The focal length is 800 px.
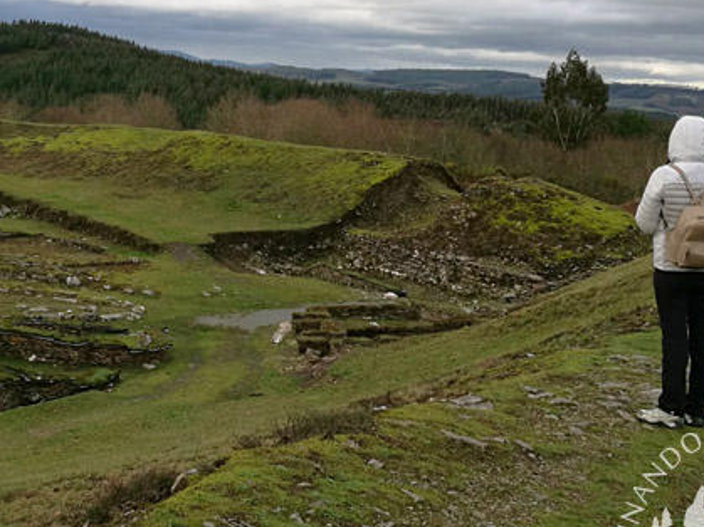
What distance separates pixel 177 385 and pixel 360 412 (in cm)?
1074

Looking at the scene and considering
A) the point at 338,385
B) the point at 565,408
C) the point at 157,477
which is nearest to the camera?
the point at 157,477

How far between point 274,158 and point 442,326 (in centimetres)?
2655

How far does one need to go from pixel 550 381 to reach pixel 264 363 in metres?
11.7

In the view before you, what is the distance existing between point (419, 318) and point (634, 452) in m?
19.2

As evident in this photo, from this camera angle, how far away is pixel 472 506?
798 centimetres

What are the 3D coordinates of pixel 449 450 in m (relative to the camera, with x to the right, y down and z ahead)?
(1.06, 2.09, 9.14)

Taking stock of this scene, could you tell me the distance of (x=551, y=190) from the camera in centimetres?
4759

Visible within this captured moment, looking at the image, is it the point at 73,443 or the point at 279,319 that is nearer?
the point at 73,443

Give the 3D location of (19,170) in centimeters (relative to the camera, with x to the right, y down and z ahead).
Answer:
(-2309, -648, 5288)

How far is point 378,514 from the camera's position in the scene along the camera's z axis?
7452mm

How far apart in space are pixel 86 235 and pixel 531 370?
3125cm

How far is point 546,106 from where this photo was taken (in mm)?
69895

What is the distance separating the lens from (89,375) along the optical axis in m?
20.0

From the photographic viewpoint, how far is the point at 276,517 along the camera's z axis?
274 inches

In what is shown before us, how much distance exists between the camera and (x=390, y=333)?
83.9 ft

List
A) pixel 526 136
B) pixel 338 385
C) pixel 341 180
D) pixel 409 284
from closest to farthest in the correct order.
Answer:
pixel 338 385
pixel 409 284
pixel 341 180
pixel 526 136

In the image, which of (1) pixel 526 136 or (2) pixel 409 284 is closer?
(2) pixel 409 284

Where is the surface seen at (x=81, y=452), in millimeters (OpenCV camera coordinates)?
(-4793, 3354, 13687)

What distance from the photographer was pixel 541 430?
10.2 meters

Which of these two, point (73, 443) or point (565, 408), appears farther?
point (73, 443)

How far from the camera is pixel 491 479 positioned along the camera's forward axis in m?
8.66

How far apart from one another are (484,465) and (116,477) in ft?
14.0
